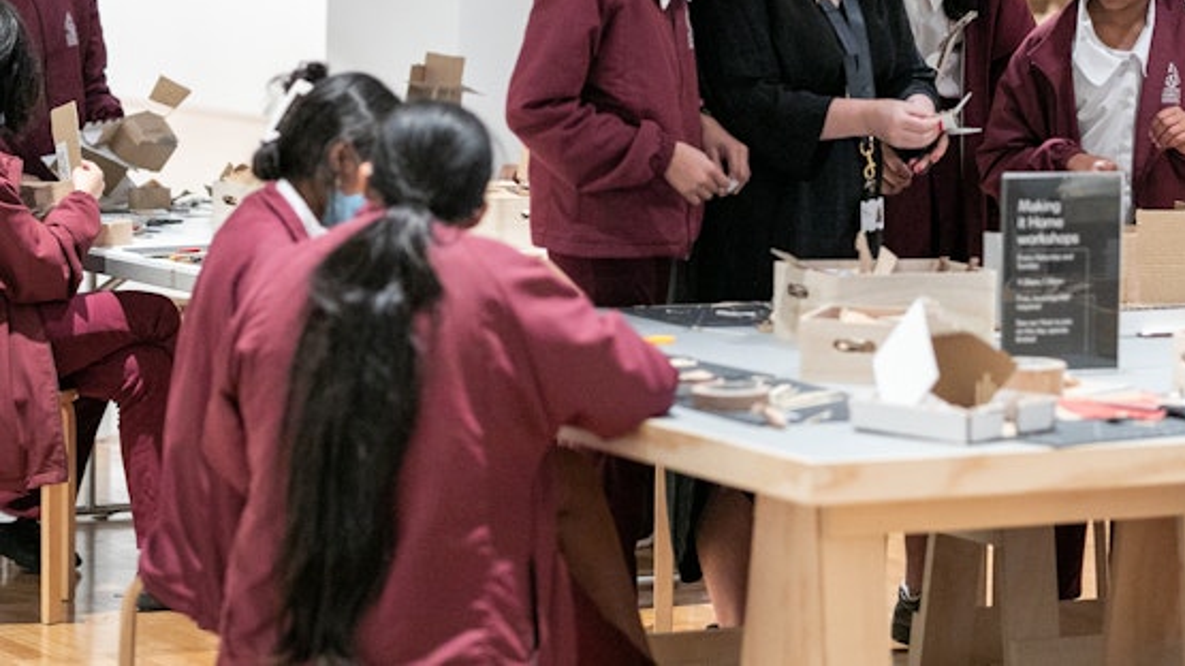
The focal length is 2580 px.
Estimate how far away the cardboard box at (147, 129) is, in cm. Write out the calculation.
Opposite edges: (190, 90), (123, 161)
Physical size: about 22.5 cm
Size in the image = sqrt((190 - 123)^2 + (161 - 90)^2) = 98 px
Distance = focal length * physical size / size in the image = 2580 * 22.5 / 98 = 592.3 cm
